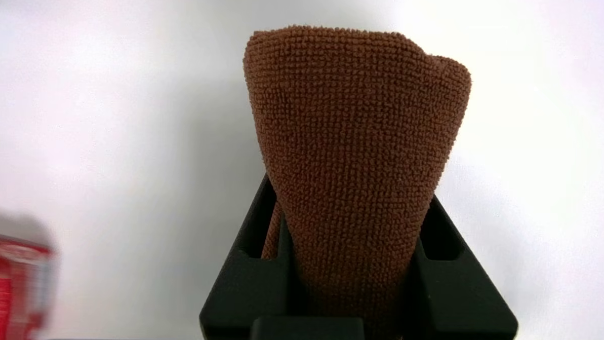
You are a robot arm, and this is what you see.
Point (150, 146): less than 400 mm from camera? Yes.
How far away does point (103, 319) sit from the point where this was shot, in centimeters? Approx. 17.9 cm.
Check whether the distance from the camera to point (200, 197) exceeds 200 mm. No.
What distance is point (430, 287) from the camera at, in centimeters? Approx. 6.9 cm.
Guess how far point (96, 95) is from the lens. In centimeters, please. Approx. 17.1 cm.
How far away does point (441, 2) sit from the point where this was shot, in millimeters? Approx. 161 mm.
